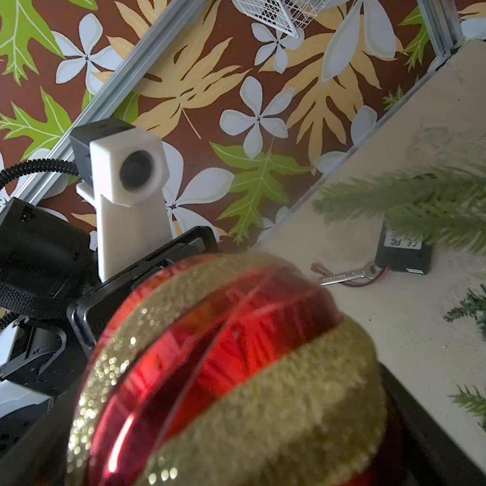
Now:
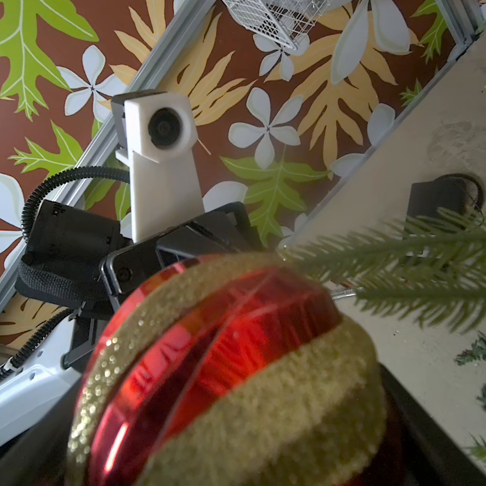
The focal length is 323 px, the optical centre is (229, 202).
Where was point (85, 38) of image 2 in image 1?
[84, 5]
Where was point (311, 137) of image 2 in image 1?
[298, 131]
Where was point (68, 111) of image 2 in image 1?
[60, 79]
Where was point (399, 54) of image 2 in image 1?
[384, 60]
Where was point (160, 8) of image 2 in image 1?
out of view
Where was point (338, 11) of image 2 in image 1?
[333, 11]
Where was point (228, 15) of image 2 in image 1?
[229, 0]
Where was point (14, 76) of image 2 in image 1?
[4, 36]
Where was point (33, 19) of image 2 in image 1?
out of view
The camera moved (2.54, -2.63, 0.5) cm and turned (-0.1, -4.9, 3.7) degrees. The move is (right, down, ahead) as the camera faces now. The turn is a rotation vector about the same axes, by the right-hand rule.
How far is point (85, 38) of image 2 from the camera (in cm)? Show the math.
Same point in image 1: (84, 5)
Lens distortion: small, but non-square pixels can throw off triangulation
Estimated depth ≈ 45.5 cm
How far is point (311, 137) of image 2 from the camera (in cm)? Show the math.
Same point in image 1: (298, 131)
Lens distortion: small, but non-square pixels can throw off triangulation
Estimated depth ≈ 63.6 cm
